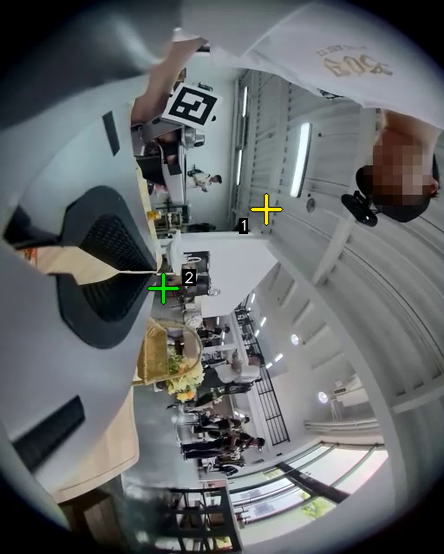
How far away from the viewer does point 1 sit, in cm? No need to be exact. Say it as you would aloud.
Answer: two hundred sixty-seven centimetres
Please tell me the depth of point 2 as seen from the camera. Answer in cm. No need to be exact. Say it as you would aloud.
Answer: two hundred fifty-three centimetres
